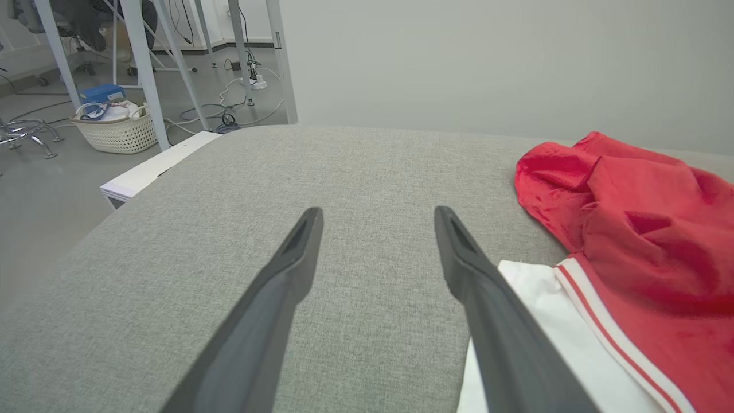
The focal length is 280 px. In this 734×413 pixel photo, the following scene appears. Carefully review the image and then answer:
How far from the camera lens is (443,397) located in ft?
0.499

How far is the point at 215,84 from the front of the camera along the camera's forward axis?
190.6 centimetres

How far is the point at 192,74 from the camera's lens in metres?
2.111

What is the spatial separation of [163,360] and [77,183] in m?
1.274

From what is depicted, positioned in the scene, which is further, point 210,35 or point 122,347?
point 210,35

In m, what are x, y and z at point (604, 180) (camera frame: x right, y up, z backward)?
(0.195, 0.014, -0.222)

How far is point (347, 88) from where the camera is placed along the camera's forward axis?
0.652 m

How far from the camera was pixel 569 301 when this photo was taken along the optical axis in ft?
0.601

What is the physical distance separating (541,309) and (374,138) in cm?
28.8

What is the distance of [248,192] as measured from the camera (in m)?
0.298

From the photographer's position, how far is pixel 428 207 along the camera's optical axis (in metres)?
0.265

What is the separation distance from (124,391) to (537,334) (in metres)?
0.224

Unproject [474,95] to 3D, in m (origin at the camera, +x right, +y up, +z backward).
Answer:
(0.238, 0.225, -0.610)

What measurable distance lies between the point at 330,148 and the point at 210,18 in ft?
9.760

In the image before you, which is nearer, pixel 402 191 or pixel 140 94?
pixel 402 191

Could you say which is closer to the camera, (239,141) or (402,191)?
(402,191)

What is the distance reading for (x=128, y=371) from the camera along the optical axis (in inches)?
6.52
